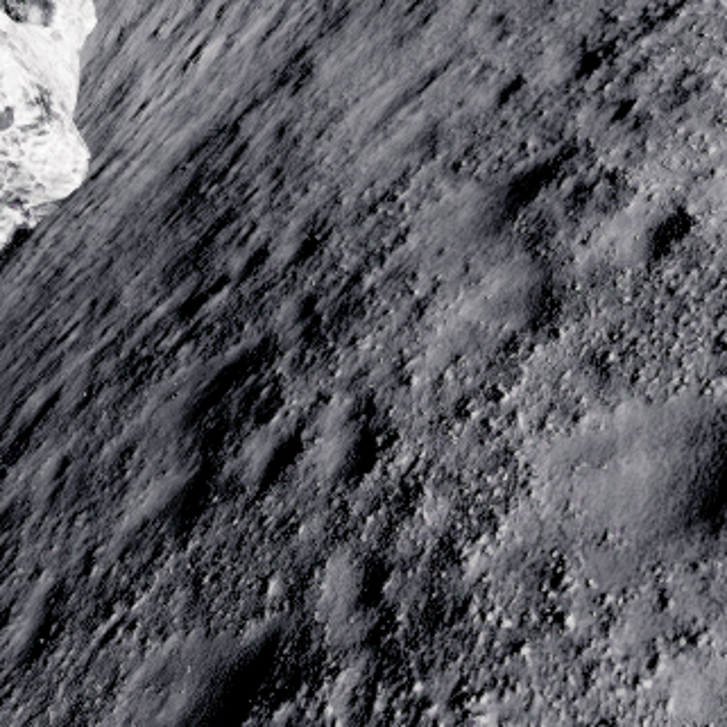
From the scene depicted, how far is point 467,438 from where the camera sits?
6.14 m

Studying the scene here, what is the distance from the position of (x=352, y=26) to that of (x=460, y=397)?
35.5 feet

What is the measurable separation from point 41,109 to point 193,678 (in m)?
15.6

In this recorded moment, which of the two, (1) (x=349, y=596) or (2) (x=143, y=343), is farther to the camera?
(2) (x=143, y=343)

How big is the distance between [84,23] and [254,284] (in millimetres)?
22568

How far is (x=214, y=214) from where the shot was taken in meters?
12.5

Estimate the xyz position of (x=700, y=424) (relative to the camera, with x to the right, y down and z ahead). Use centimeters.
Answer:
(233, 44, 513)

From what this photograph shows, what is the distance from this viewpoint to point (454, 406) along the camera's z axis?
21.2 ft

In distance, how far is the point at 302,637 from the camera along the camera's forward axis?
564cm

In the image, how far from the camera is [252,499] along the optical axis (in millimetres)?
7100

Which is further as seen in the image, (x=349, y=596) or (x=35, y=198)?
(x=35, y=198)

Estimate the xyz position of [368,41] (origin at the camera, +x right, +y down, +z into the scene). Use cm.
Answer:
(5, -595, 1379)

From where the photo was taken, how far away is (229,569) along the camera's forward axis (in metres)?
6.61

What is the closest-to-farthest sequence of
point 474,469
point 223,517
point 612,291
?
point 474,469
point 612,291
point 223,517

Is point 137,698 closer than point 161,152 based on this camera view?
Yes

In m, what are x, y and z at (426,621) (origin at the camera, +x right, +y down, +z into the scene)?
(0.45, 1.87, 5.17)

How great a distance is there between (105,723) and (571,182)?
692 cm

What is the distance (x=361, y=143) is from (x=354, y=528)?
6882 mm

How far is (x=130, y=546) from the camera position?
25.2ft

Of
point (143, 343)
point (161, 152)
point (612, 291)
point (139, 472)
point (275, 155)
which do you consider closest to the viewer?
point (612, 291)

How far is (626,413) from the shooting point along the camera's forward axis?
5503 millimetres

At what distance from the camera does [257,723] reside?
17.5 ft

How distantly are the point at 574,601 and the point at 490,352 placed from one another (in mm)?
2577
